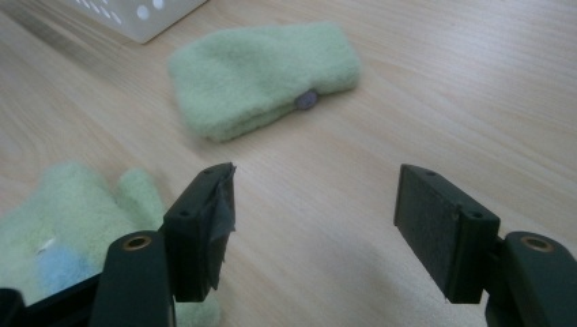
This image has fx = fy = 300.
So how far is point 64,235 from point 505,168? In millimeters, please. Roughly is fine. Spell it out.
Two hundred two millimetres
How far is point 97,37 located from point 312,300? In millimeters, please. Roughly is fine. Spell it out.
Two hundred sixty-nine millimetres
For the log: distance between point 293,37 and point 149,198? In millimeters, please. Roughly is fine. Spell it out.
One hundred twenty-nine millimetres
